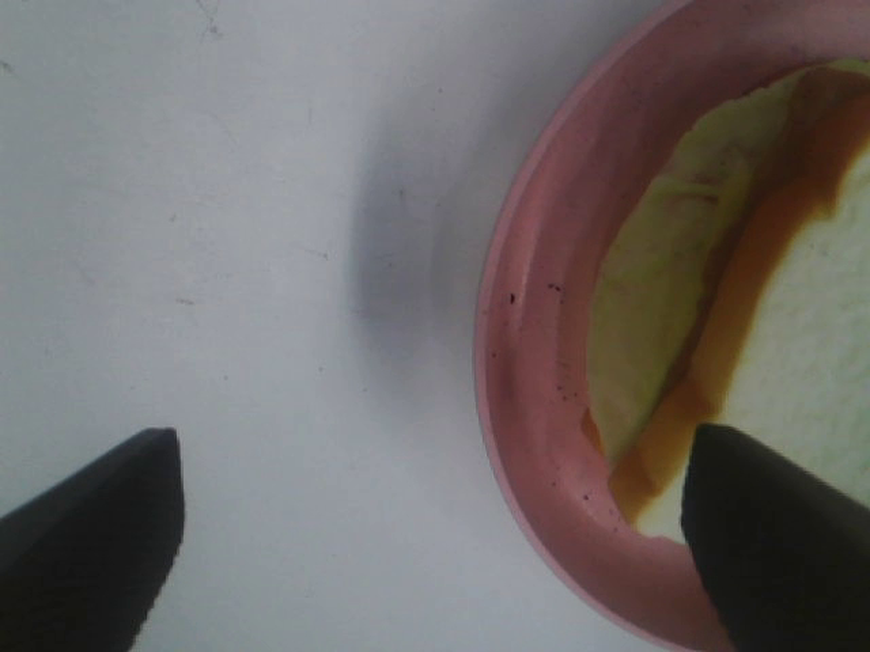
If you were aiming the camera, would you swing it left or right to put the sandwich located at (802, 311) dead centre?
A) right B) left

A)

To put the sandwich located at (802, 311) dead centre, is aiming the camera a bit more to the right the correct fix?
A) no B) yes

B)

